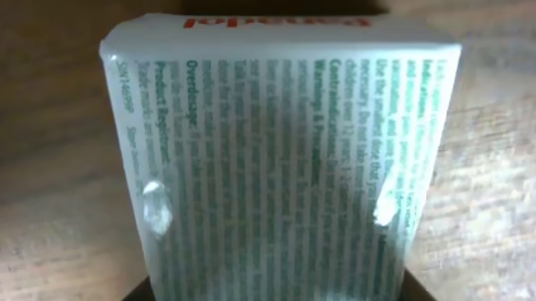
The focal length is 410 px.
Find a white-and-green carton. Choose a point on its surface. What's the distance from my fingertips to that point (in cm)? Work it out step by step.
Where the fingertips would meet: pixel (260, 283), depth ≈ 9.5 cm
White-and-green carton: pixel (280, 110), depth ≈ 5.7 cm
Ahead = object depth − fingertip depth = 5.7 − 9.5 = -3.8 cm
Right of the fingertips ≈ 0.3 cm
Down from the fingertips ≈ -3.8 cm
Total distance = √(ahead² + right² + down²) = √((-3.8)² + 0.3² + (-3.8)²) = 5.4 cm
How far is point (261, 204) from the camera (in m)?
0.064
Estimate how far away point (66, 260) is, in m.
0.107
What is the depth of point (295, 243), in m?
0.067
